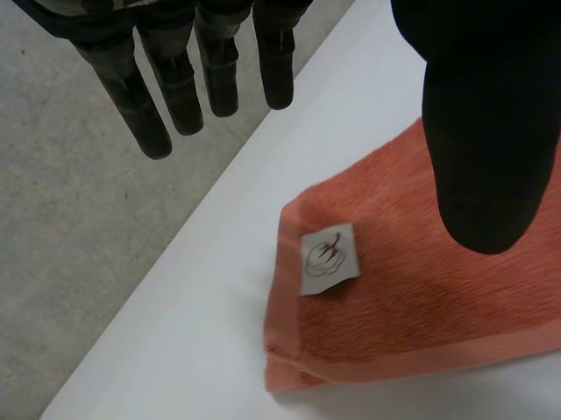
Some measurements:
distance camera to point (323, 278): 23.2 centimeters.
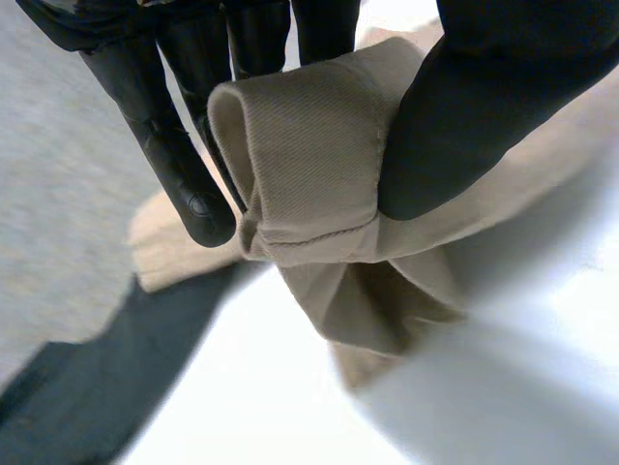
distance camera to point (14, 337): 61.0 centimeters.
